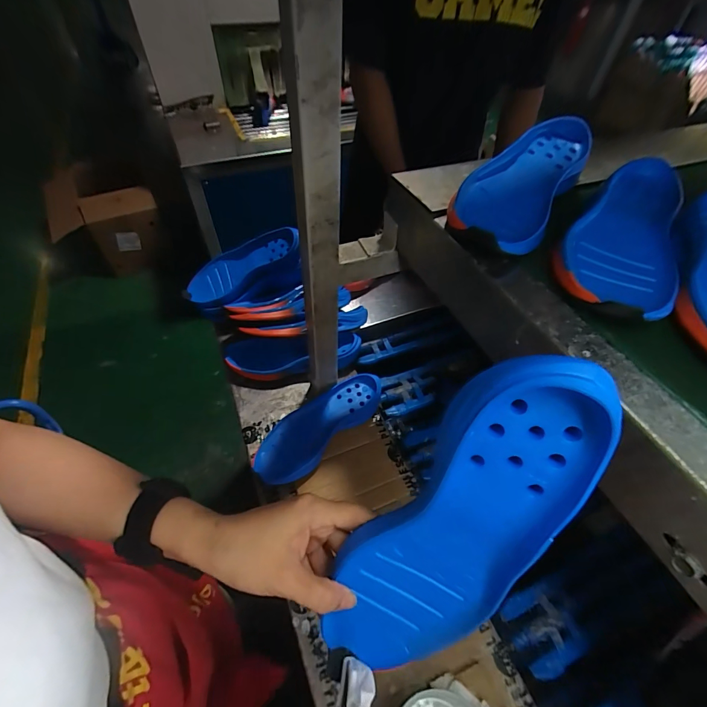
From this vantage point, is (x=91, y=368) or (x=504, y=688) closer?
(x=504, y=688)

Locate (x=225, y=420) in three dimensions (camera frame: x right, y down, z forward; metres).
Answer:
(-0.529, 0.278, 1.506)

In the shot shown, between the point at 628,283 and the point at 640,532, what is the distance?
19.6cm

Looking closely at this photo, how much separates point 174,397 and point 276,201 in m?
0.93

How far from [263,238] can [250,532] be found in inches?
24.54

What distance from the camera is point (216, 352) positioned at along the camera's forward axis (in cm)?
164.9

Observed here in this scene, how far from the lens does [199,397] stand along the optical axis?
157.1cm

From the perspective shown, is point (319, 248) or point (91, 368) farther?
point (91, 368)

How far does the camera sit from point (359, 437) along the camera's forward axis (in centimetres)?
63.2

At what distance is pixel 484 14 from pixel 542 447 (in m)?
0.77

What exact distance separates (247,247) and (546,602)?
0.81m

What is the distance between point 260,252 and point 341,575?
25.66 inches

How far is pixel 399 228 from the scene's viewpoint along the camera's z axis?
46.1 cm

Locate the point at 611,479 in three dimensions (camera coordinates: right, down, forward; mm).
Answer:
(197, 96, 278)

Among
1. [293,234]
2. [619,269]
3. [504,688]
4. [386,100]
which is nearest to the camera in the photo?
[619,269]

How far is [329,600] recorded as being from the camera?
24.3 centimetres

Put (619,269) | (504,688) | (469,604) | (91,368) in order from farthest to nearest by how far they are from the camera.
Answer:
1. (91,368)
2. (504,688)
3. (619,269)
4. (469,604)

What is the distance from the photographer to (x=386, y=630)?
265mm

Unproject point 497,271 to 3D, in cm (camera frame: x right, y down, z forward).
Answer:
(13.3, -7.5, 33.7)

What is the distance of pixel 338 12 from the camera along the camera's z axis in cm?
26.7

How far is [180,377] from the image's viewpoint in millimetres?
1640

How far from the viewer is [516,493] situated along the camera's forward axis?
21.2cm

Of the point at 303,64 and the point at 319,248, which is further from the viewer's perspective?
the point at 319,248
